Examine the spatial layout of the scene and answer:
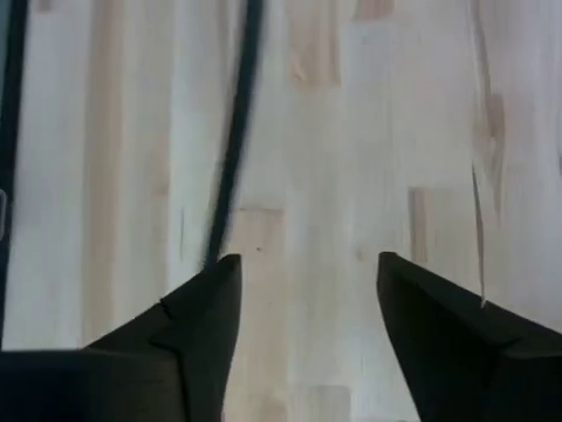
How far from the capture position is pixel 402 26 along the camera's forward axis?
0.281 meters

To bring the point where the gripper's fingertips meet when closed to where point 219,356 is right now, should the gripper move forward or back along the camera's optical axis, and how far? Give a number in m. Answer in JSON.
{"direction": "back", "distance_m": 0.028}

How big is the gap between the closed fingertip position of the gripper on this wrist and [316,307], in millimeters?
165

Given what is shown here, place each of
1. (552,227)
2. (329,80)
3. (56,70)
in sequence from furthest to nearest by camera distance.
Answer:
(56,70), (329,80), (552,227)

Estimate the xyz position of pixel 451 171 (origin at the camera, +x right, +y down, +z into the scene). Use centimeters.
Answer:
(11.7, -2.7, 26.2)

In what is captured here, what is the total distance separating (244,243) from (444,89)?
0.593 feet

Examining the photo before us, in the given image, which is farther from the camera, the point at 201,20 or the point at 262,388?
the point at 201,20

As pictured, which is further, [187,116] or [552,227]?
[187,116]

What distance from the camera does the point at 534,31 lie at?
264mm

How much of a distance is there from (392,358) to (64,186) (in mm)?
284

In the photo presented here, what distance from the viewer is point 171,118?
304 mm

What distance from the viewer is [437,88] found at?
10.67 inches

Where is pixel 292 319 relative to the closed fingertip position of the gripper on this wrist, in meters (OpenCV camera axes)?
(-0.003, 0.058, 0.158)

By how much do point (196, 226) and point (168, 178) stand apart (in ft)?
0.147

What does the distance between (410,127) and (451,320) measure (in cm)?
22.5

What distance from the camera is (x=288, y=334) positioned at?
267mm

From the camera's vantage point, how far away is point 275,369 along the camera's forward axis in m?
0.265

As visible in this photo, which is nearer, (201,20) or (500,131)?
(500,131)

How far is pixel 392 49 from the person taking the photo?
0.918 ft

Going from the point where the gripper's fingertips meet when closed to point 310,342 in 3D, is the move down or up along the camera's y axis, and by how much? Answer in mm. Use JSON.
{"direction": "down", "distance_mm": 73}

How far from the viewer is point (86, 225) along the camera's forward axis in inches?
11.96

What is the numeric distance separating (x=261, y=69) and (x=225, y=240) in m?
0.135

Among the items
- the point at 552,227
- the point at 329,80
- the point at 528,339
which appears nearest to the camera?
the point at 528,339

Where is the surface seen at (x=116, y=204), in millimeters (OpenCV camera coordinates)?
(-130, -5, 302)

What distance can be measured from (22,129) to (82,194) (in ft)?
0.279

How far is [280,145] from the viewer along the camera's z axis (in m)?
0.285

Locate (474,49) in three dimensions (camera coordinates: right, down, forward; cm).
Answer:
(13.8, -11.5, 27.0)
